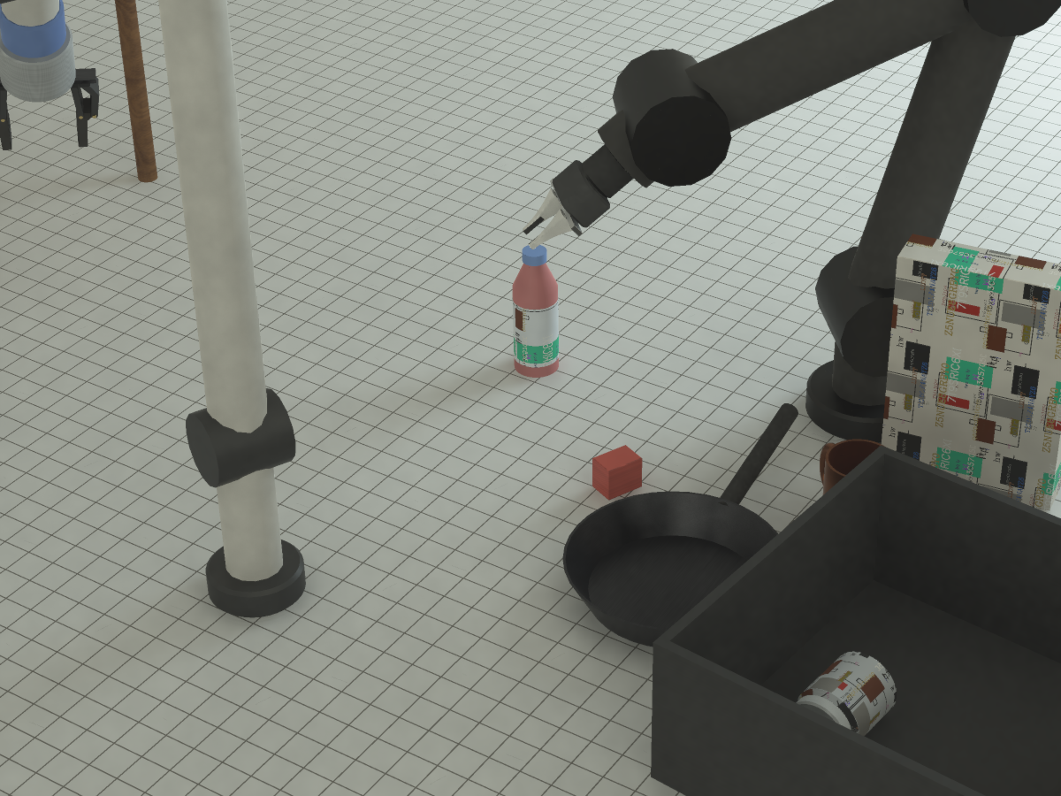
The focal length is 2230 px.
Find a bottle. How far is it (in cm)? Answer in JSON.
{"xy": [535, 316], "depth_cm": 269.5}
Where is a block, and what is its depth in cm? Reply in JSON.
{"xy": [617, 472], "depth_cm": 251.7}
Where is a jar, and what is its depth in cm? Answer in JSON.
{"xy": [851, 692], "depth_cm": 214.8}
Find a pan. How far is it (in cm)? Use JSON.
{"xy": [667, 547], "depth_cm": 245.1}
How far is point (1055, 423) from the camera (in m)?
2.437
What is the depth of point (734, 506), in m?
2.446
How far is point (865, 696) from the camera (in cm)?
215.3
